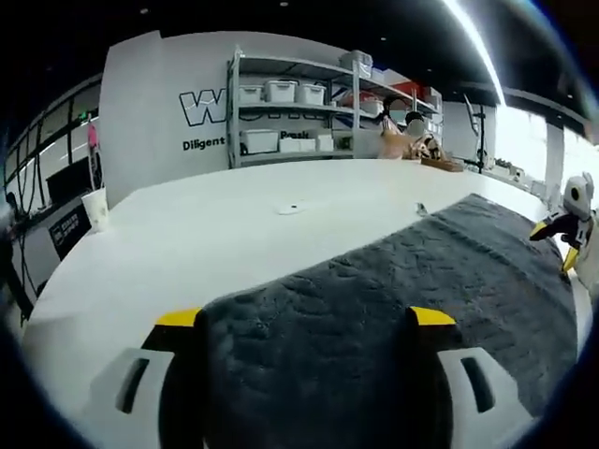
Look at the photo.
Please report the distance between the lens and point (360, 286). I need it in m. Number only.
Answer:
0.148
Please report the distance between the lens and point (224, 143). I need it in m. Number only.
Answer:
2.174
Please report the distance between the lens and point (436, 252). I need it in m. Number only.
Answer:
0.188
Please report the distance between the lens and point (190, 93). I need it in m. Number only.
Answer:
1.703
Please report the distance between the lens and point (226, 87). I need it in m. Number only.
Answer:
1.901
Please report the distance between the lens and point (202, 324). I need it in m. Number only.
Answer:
0.096
